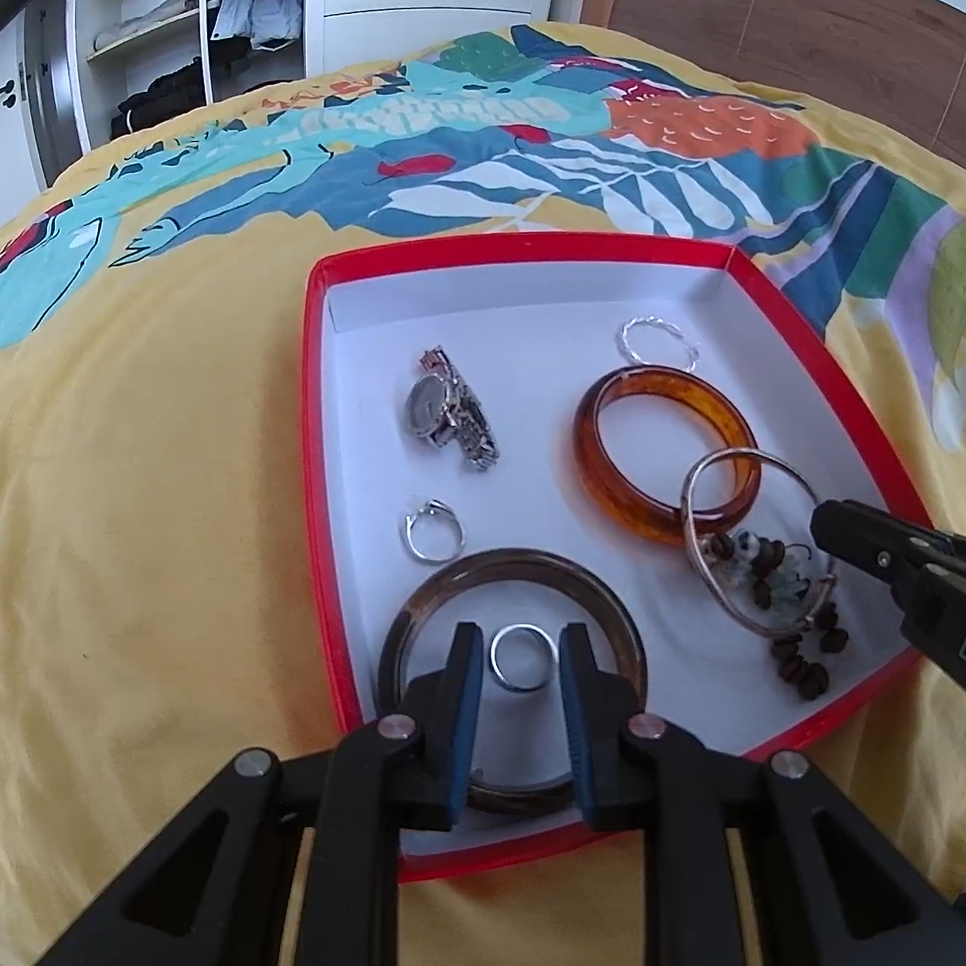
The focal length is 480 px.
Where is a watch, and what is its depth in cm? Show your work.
Pixel: (446, 418)
Edges: (416, 437), (476, 396)
Span in pixels = sqrt((476 - 416)^2 + (437 - 396)^2) = 73 px
True span: about 2.7 cm
Depth = focal length * true span / span in pixels = 480 * 2.7 / 73 = 17.8 cm
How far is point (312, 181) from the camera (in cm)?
27.0
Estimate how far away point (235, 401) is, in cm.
16.1
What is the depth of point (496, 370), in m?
0.18
